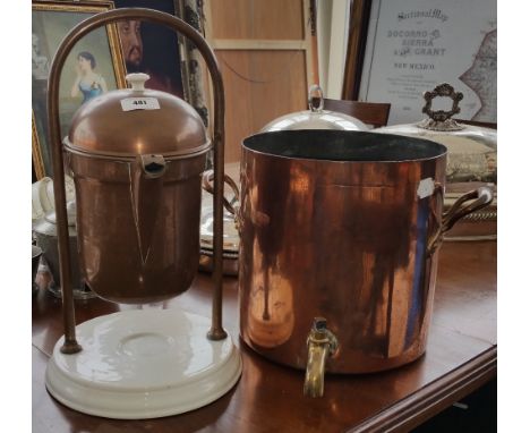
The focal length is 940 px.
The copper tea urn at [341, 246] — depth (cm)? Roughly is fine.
About 105 cm.
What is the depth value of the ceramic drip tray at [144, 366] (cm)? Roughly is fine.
About 106 cm.
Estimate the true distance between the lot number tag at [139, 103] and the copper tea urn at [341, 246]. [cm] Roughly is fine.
About 27 cm.
